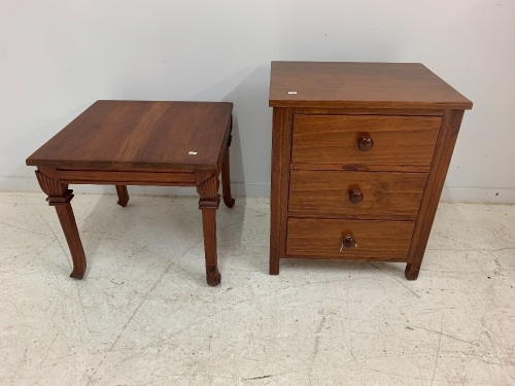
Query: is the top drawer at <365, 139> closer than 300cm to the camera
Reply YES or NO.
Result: YES
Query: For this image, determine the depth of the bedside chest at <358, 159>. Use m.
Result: 1.497m or so.
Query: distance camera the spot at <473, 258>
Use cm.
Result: It's 181.0cm away.
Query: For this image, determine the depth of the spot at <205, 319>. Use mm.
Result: 1570mm from the camera.
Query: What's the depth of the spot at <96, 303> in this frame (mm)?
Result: 1623mm.
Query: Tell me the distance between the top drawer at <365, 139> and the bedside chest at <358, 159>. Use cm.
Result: Straight line: 7.1cm.
